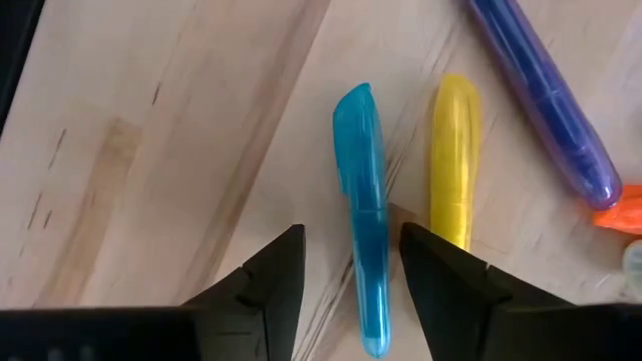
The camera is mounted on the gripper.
1. Based on this photo, what's the distance between pixel (318, 278) and pixel (97, 194) in inches?
3 in.
2. From where the camera is, is pixel (609, 93) the more distant one compared to pixel (459, 302)?
Yes.
3. Estimate the camera's range to pixel (590, 284). Answer in inches.
4 in.
4. Checking: how far is pixel (324, 166) from my camera right now in inches?
4 in.
